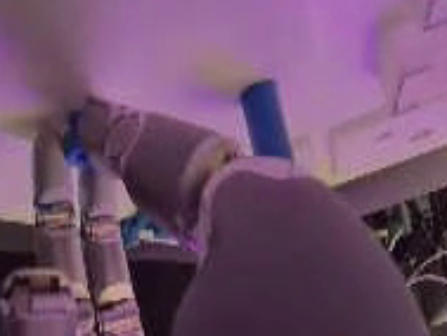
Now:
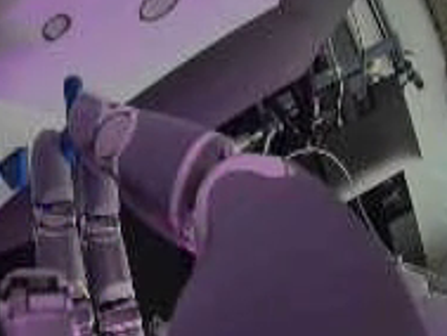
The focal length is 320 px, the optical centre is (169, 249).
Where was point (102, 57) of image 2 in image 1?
[377, 151]
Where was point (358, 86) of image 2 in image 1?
out of view
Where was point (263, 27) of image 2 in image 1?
[443, 150]
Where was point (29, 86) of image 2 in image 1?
[346, 154]
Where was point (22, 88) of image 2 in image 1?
[343, 154]
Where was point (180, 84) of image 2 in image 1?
[382, 175]
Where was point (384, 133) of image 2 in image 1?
out of view
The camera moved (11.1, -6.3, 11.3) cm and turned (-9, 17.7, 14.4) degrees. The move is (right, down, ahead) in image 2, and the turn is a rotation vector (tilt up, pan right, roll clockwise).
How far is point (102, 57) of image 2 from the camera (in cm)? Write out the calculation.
Same point in image 1: (377, 151)
Lens distortion: too large to triangulate
Estimated depth ≈ 15.5 cm
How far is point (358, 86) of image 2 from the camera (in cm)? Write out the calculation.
Same point in image 1: out of view, so can't triangulate
Estimated depth ≈ 124.0 cm
